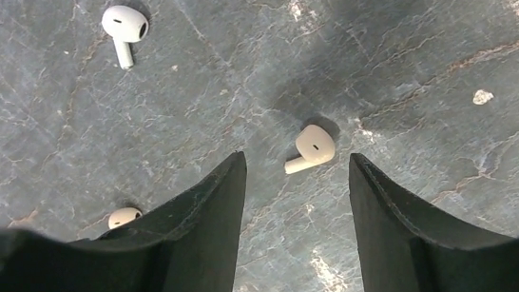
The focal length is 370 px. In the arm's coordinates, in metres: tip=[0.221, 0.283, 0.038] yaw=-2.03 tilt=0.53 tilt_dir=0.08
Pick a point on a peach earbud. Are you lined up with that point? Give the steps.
Peach earbud: pixel (311, 147)
Where the gripper would land: (308, 141)
Offset right in the picture: about 0.001 m
Offset up in the picture: about -0.003 m
Picture right, in the arm's axes = (cos(yaw), sin(yaw)) = (cos(-2.03), sin(-2.03)) = (-0.443, -0.896)
Picture up, in the arm's axes = (-sin(yaw), cos(yaw)) = (0.896, -0.443)
Move = offset right * picture right + offset up * picture up = 0.001 * (-0.443, -0.896) + (-0.003) * (0.896, -0.443) = (-0.003, 0.000) m
New position = tip + move = (0.221, 0.283) + (-0.003, 0.000) = (0.218, 0.283) m
Length of the move = sqrt((-0.003)^2 + 0.000^2) = 0.003 m
Lined up (within 0.02 m)? 0.003 < 0.02, so yes
